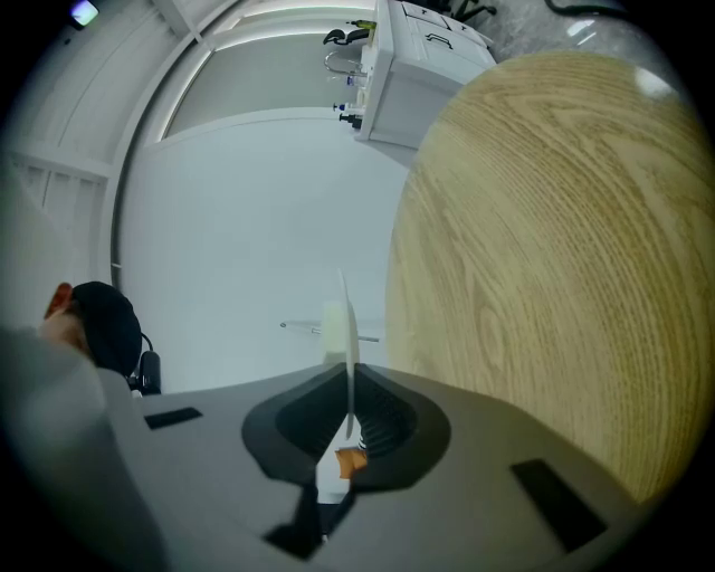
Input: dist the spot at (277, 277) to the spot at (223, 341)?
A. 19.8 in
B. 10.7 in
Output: A.
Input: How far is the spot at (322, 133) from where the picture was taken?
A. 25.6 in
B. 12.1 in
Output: A.
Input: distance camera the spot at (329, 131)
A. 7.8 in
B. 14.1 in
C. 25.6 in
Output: C.
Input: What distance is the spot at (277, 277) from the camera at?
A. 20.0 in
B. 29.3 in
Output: B.
